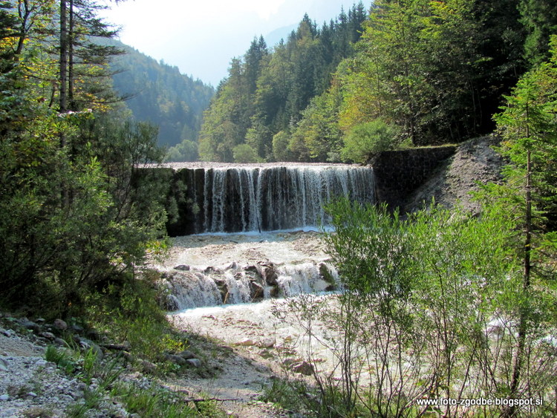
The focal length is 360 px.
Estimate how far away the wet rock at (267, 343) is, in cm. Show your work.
Endpoints: (258, 343), (275, 342)
Real size ≈ 39.7 cm
Size in pixels = sqrt((275 - 258)^2 + (343 - 342)^2) = 17 px
Distance = focal length * real size / size in pixels = 360 * 39.7 / 17 = 840.7 cm
